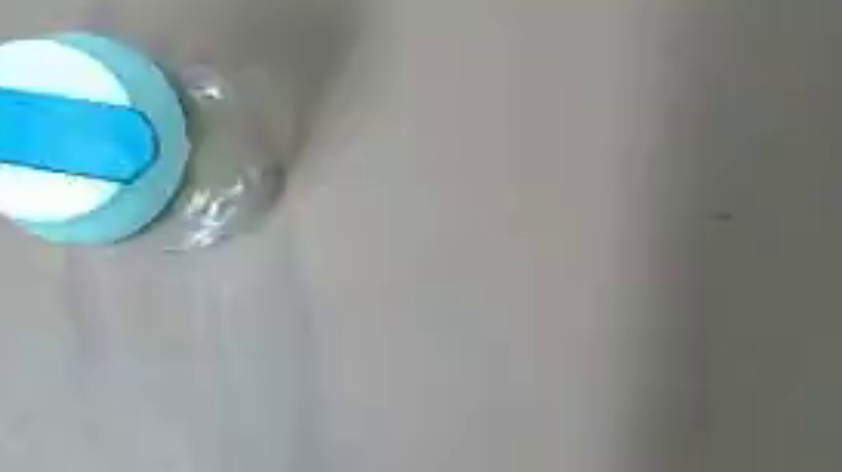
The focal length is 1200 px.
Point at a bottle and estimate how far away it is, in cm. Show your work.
Pixel: (75, 134)
Opposite edges: (89, 241), (101, 34)
Apparent span = √((101 − 89)² + (241 − 34)²) = 207 px
Real span ≈ 6.3 cm
Distance = focal length × real span / apparent span = 1200 × 6.3 / 207 = 36.5 cm
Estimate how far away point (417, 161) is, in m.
0.534
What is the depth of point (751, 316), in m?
0.530
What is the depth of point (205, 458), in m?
0.556
